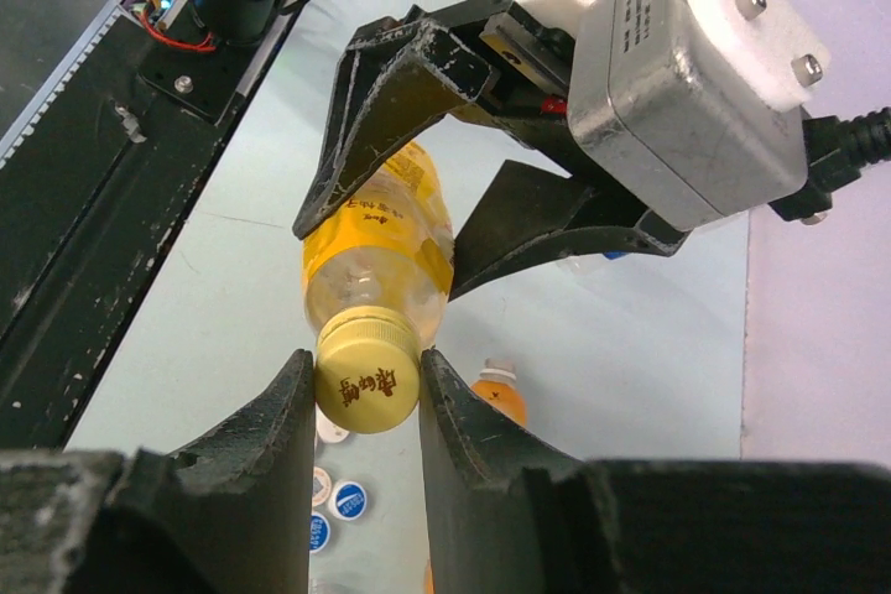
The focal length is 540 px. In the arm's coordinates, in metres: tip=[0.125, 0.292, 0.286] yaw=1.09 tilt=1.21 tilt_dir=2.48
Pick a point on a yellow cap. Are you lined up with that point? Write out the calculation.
Yellow cap: at (368, 371)
Going straight down, the gripper lands at: (208, 418)
Error right in the picture ≈ -0.008 m, after correcting for the viewing angle (in raw pixels, the point is right of the landing spot)
Error up in the picture ≈ -0.005 m, after correcting for the viewing angle (in raw pixels, the point is above the landing spot)
Picture right, in the arm's axes = (cos(yaw), sin(yaw)) = (cos(1.09), sin(1.09)) = (0.462, 0.887)
Picture up, in the arm's axes = (-sin(yaw), cos(yaw)) = (-0.887, 0.462)
Move = error right · picture right + error up · picture up = -0.008 · (0.462, 0.887) + (-0.005) · (-0.887, 0.462) = (0.001, -0.009) m
Goal = tip + move = (0.125, 0.292) + (0.001, -0.009) = (0.126, 0.283) m
Length of the move = √(0.001² + (-0.009)²) = 0.009 m
Lined up (within 0.02 m)? 0.009 < 0.02, so yes
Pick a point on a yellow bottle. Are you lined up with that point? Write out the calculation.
Yellow bottle: at (379, 250)
Going straight down, the gripper lands at: (208, 418)
Error right in the picture ≈ 0.011 m
Error up in the picture ≈ 0.041 m
Picture right, in the arm's axes = (cos(yaw), sin(yaw)) = (cos(1.09), sin(1.09)) = (0.462, 0.887)
Picture up, in the arm's axes = (-sin(yaw), cos(yaw)) = (-0.887, 0.462)
Move = error right · picture right + error up · picture up = 0.011 · (0.462, 0.887) + 0.041 · (-0.887, 0.462) = (-0.031, 0.029) m
Goal = tip + move = (0.125, 0.292) + (-0.031, 0.029) = (0.094, 0.321) m
Length of the move = √((-0.031)² + 0.029²) = 0.042 m
Lined up (within 0.02 m)? 0.042 ≥ 0.02, so no
